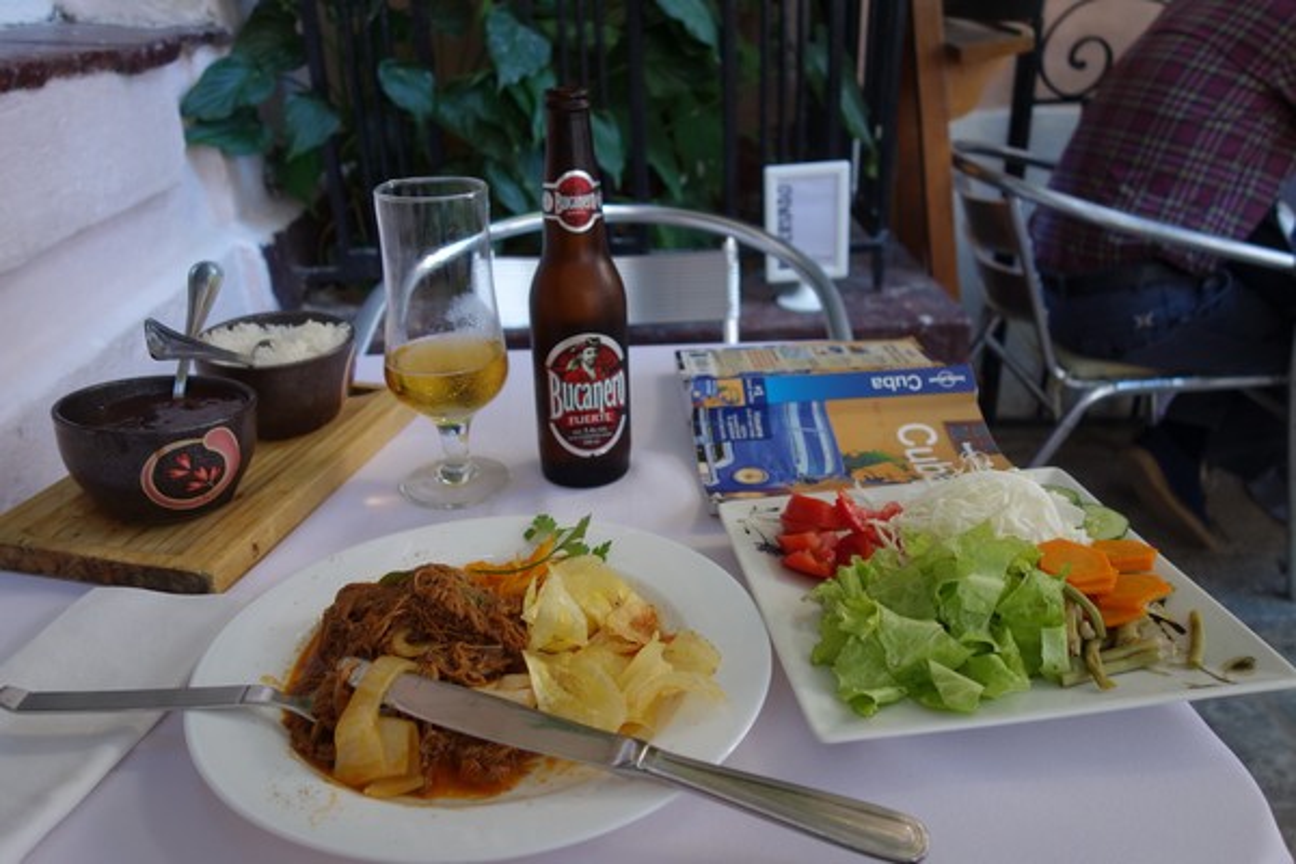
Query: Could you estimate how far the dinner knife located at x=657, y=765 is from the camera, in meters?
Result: 0.56
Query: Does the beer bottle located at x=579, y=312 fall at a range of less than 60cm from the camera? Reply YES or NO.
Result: NO
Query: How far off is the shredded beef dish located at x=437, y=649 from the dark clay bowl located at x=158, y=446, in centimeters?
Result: 21
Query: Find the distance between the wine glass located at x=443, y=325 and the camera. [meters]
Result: 0.81
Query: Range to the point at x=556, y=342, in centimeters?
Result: 79
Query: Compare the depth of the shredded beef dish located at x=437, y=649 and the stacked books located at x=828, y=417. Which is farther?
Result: stacked books
